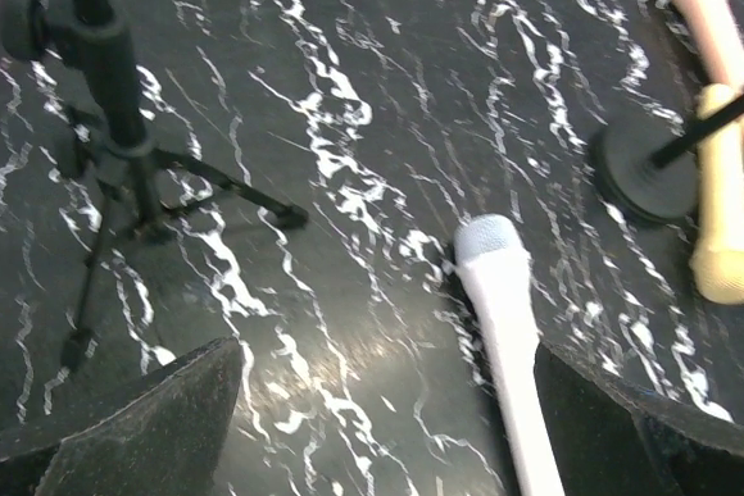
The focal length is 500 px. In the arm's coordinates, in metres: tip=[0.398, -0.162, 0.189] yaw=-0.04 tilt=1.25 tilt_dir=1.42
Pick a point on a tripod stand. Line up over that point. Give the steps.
Tripod stand: pixel (87, 31)
Going straight down, the gripper lands at: (301, 417)
Error right in the image ~ -0.100 m
Error up in the image ~ 0.098 m
Image right, in the arm's axes = (cos(yaw), sin(yaw)) = (cos(-0.04), sin(-0.04)) = (0.999, -0.040)
Image up, in the arm's axes = (-sin(yaw), cos(yaw)) = (0.040, 0.999)
Move = error right * image right + error up * image up = -0.100 * (0.999, -0.040) + 0.098 * (0.040, 0.999) = (-0.096, 0.102) m
Goal = tip + move = (0.398, -0.162) + (-0.096, 0.102) = (0.302, -0.060) m
Distance to move = sqrt((-0.096)**2 + 0.102**2) = 0.140 m
Lined up before moving (within 0.02 m)? 0.140 >= 0.02, so no
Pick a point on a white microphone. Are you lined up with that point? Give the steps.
White microphone: pixel (493, 255)
Going straight down, the gripper lands at: (301, 417)
Error right in the image ~ 0.110 m
Error up in the image ~ 0.101 m
Image right, in the arm's axes = (cos(yaw), sin(yaw)) = (cos(-0.04), sin(-0.04)) = (0.999, -0.040)
Image up, in the arm's axes = (-sin(yaw), cos(yaw)) = (0.040, 0.999)
Move = error right * image right + error up * image up = 0.110 * (0.999, -0.040) + 0.101 * (0.040, 0.999) = (0.114, 0.096) m
Goal = tip + move = (0.398, -0.162) + (0.114, 0.096) = (0.512, -0.066) m
Distance to move = sqrt(0.114**2 + 0.096**2) = 0.149 m
Lined up (within 0.02 m)? 0.149 >= 0.02, so no
